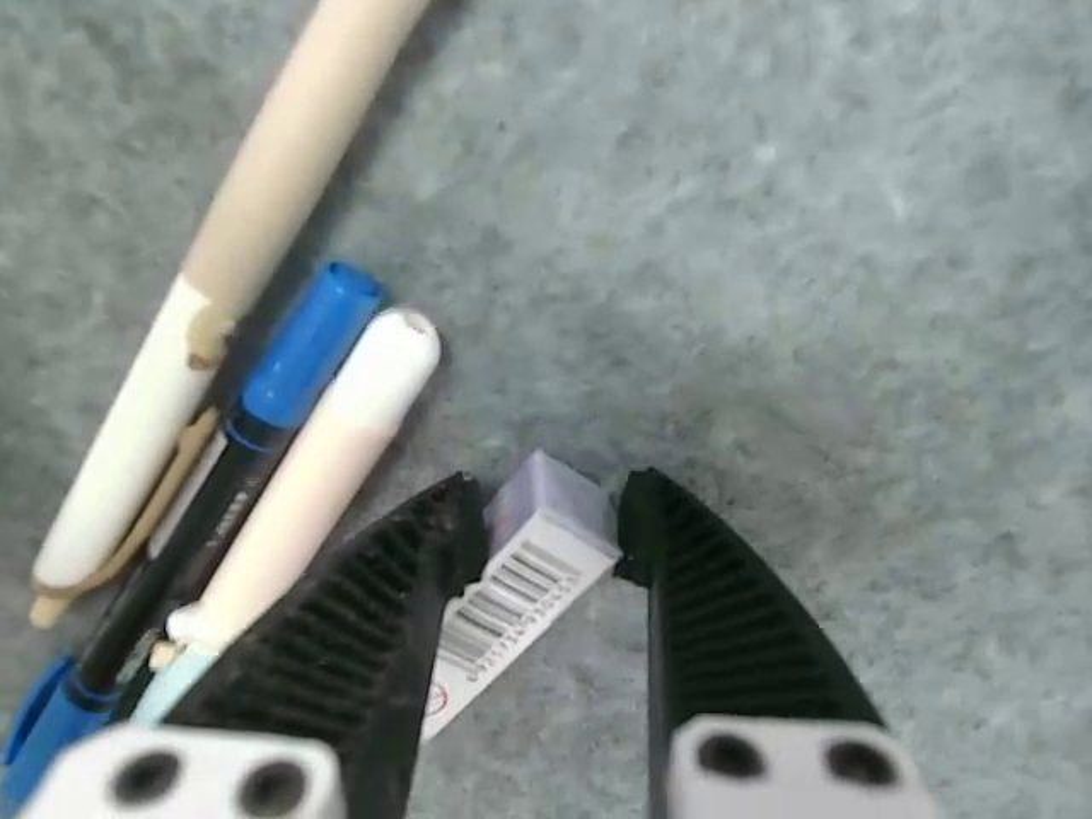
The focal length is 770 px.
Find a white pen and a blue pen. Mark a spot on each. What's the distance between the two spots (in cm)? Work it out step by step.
White pen: pixel (326, 480), depth ≈ 12.0 cm
Blue pen: pixel (282, 365), depth ≈ 11.4 cm
Offset in the image plane ≈ 1.8 cm
Depth offset = 12.0 − 11.4 = 0.6 cm
Total distance = √(offset in the image plane² + depth offset²) = √(1.8² + 0.6²) = 1.9 cm
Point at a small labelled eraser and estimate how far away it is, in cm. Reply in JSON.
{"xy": [521, 572], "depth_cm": 12.4}
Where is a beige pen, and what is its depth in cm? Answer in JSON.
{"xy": [258, 224], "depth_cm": 10.4}
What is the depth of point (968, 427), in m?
0.119
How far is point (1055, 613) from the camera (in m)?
0.133
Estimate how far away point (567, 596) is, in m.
0.127
